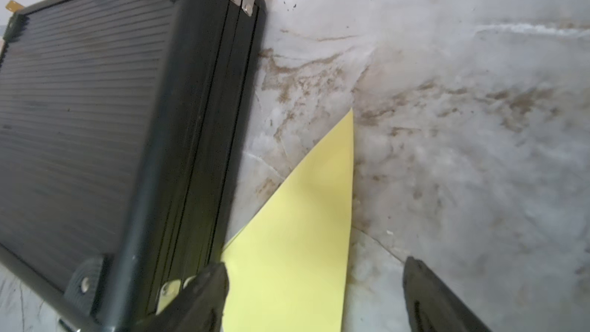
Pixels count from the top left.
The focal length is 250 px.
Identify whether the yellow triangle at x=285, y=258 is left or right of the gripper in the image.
left
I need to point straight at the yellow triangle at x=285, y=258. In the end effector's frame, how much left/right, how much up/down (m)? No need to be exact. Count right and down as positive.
-0.02, 0.04
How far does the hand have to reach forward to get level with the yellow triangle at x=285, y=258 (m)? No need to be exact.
0.04
